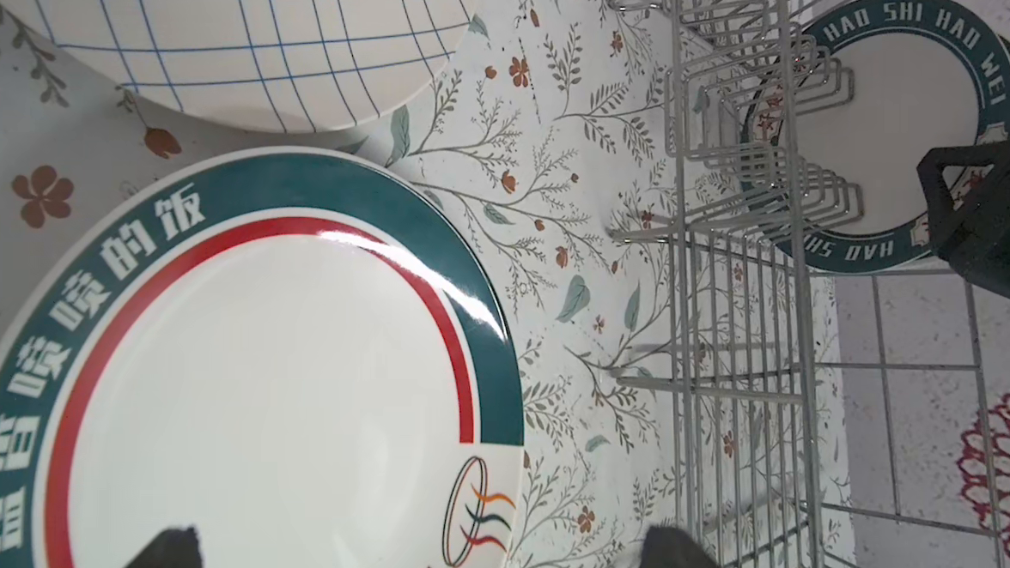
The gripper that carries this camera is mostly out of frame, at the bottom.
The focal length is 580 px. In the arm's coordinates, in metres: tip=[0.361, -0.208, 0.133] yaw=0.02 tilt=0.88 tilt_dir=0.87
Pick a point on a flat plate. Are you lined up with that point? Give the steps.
Flat plate: at (270, 416)
Spot straight below the gripper: (196, 440)
Gap right in the image ~ 0.026 m
Gap up in the image ~ 0.004 m
Image right, in the arm's axes = (cos(yaw), sin(yaw)) = (cos(0.02), sin(0.02)) = (1.000, 0.020)
Image up, in the arm's axes = (-sin(yaw), cos(yaw)) = (-0.020, 1.000)
Move = gap right * image right + gap up * image up = 0.026 * (1.000, 0.020) + 0.004 * (-0.020, 1.000) = (0.026, 0.005) m
New position = tip + move = (0.361, -0.208) + (0.026, 0.005) = (0.387, -0.203) m
Length of the move = sqrt(0.026**2 + 0.005**2) = 0.026 m
Lined up (within 0.02 m)? 0.026 >= 0.02, so no
